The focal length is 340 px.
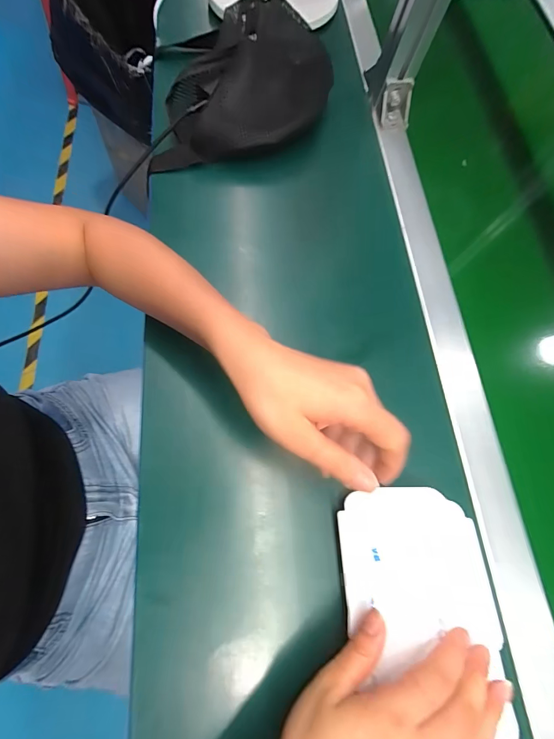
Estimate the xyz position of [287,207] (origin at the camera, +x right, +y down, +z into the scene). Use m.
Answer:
(0.012, -0.238, 0.497)

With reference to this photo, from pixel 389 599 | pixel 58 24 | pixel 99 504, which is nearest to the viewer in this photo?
pixel 389 599

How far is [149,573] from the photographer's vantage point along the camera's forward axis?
27.6 cm

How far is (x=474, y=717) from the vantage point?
22.7 centimetres

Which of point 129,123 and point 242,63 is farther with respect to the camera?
point 129,123

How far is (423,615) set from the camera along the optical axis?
27.5cm

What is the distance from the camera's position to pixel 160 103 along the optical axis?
0.406 metres

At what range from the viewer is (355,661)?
237 mm

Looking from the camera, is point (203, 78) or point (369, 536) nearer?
point (369, 536)

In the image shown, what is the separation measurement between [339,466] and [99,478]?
1.033ft

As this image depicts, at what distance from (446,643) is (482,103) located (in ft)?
1.967

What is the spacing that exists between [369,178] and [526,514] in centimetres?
125.6

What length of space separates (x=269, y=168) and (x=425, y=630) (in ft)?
1.643

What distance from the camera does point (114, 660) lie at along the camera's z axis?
39.2cm

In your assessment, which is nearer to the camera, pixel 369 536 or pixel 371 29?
pixel 369 536

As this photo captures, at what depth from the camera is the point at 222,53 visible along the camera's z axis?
1.331ft

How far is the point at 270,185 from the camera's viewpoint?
462 millimetres

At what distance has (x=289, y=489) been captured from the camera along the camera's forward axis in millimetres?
309

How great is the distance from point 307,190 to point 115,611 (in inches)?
23.19

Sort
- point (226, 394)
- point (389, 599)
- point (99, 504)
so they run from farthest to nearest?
point (99, 504), point (226, 394), point (389, 599)

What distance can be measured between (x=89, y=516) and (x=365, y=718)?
29.8cm

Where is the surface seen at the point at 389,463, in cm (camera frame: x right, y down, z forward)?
(7.1, 6.0, 23.1)

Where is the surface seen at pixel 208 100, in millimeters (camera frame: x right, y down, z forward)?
(-85, -330, 404)
